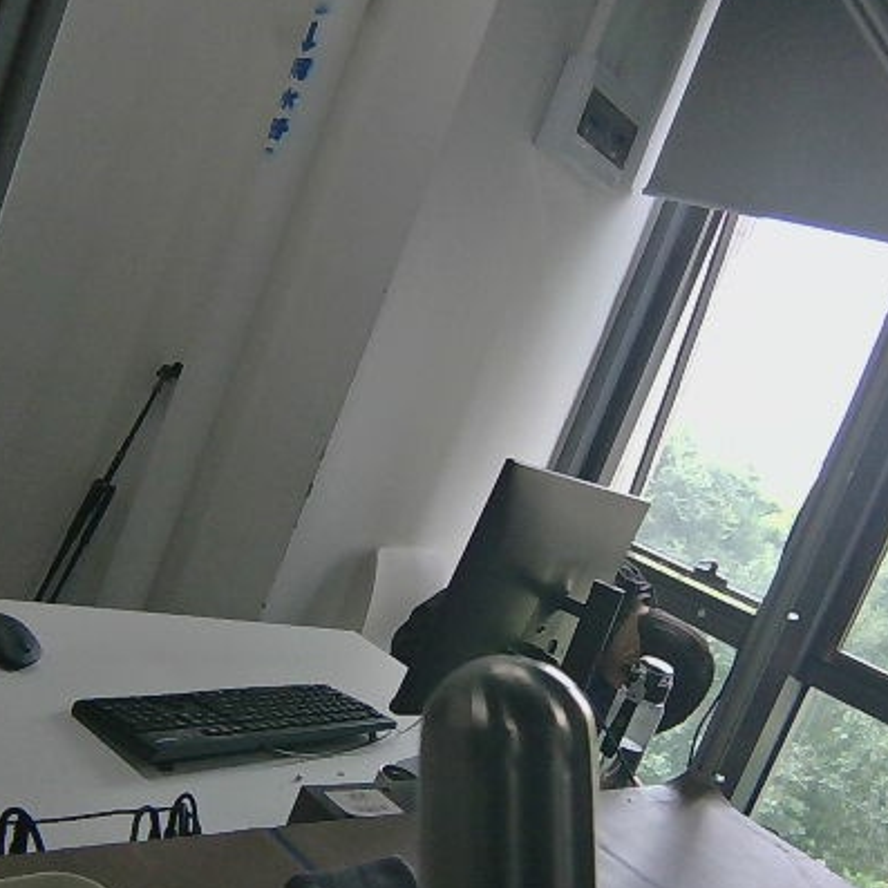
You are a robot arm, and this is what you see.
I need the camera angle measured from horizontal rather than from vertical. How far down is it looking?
about 8 degrees
